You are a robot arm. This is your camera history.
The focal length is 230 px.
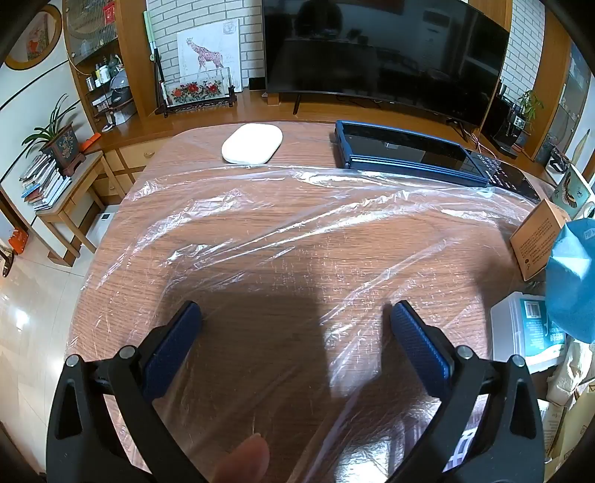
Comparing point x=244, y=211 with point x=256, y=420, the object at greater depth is point x=244, y=211.
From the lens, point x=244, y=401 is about 3.4 inches away.
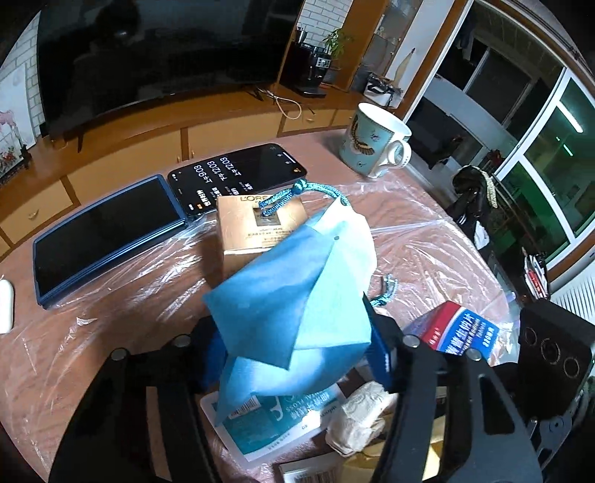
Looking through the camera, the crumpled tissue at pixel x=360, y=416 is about 4.0 inches away.
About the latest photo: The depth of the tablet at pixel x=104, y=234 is 5.4 inches.
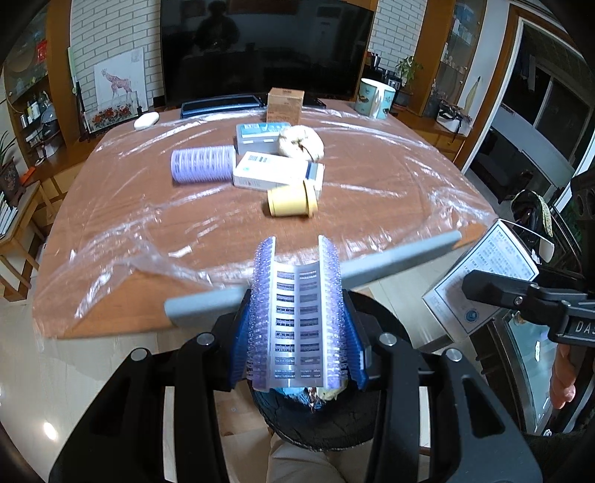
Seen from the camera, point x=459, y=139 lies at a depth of 66.6 inches.
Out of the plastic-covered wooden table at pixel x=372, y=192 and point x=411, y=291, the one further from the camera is point x=411, y=291.
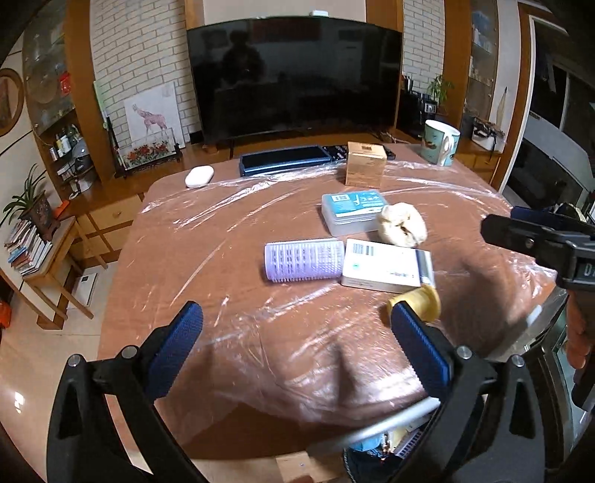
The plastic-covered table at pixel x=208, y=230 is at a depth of 10.8 inches.
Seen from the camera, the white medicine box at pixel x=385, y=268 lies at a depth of 8.1 inches.
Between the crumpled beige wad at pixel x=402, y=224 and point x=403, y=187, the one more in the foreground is the crumpled beige wad at pixel x=402, y=224.
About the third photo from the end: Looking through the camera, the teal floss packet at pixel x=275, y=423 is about 4.0 inches away.
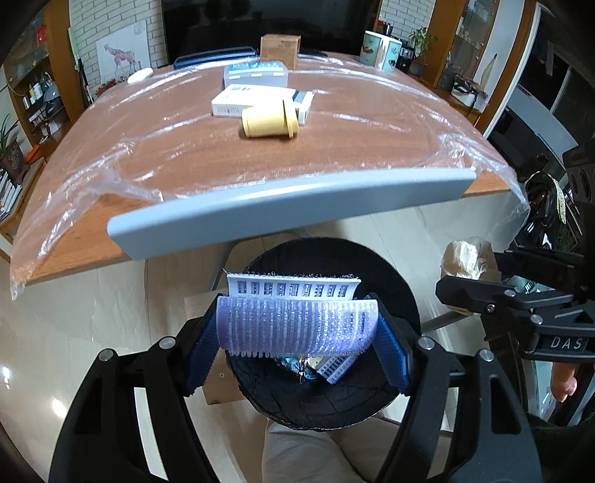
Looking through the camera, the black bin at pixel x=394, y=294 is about 10.9 inches away.
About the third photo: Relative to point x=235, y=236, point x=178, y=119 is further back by 5.5 inches.
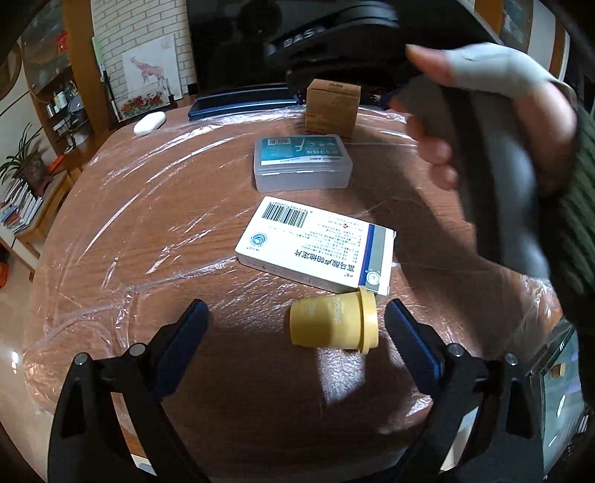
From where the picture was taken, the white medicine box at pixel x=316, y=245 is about 5.4 inches away.
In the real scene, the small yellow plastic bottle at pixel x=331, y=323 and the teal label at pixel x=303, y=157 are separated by 5.0 inches, point to point.
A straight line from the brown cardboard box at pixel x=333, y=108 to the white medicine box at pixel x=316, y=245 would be 6.6 inches long.
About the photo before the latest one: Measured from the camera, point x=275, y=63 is 9.2 inches away.
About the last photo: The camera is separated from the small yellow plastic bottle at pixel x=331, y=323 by 4.0 inches.
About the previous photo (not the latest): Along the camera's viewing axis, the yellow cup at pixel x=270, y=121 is 6.2 inches out.
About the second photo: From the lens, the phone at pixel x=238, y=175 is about 8.8 inches away.
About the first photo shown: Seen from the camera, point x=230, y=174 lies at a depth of 6.8 inches.
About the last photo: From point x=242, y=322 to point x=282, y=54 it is 6.5 inches.
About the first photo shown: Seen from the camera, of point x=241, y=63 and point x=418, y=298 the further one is point x=241, y=63.
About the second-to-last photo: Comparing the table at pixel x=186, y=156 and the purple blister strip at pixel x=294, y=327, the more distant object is the table.
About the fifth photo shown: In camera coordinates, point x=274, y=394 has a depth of 9.2 inches.
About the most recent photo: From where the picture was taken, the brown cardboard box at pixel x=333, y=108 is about 8.4 inches away.
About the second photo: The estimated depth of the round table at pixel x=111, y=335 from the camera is 4.5 inches.
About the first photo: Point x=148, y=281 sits 4.7 inches from the camera.
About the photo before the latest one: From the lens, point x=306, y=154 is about 6.7 inches away.
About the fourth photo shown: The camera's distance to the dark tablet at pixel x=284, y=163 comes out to 14.2 inches.
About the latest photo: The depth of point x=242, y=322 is 4.9 inches.
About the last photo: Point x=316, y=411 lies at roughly 3.8 inches from the camera.
